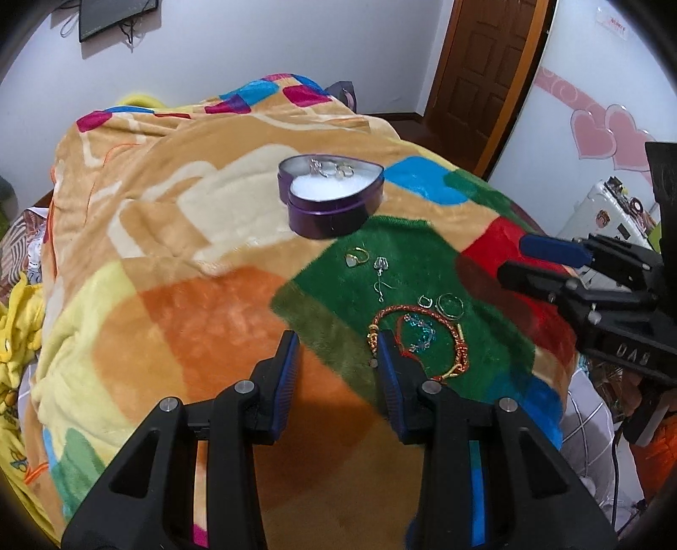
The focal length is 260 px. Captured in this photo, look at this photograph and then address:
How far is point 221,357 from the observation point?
0.111m

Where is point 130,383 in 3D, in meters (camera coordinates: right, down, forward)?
(-0.100, 0.053, 0.085)

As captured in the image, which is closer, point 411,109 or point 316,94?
point 316,94

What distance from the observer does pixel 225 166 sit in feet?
0.848

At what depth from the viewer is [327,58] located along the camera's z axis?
1.165 metres

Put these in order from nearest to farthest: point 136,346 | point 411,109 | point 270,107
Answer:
point 136,346 → point 270,107 → point 411,109

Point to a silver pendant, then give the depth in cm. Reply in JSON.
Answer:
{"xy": [381, 270], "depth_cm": 19.0}

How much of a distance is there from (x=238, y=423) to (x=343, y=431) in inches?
2.48

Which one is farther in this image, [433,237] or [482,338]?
[433,237]

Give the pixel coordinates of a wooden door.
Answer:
(478, 63)

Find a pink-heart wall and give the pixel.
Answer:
(609, 131)

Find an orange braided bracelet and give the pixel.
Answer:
[458,351]

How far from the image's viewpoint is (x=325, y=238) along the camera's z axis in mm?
207

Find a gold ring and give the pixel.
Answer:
(358, 257)

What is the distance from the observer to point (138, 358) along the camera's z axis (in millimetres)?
95

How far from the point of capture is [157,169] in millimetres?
241

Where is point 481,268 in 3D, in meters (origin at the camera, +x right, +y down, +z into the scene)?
(0.122, -0.004, 0.198)

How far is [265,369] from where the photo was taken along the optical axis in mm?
93

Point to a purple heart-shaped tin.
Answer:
(332, 198)

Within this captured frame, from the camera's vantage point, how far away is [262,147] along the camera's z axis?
0.921 feet

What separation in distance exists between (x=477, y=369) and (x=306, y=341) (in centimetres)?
10.7

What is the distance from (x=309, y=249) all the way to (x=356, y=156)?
6.56 inches

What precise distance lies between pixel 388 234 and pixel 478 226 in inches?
3.83
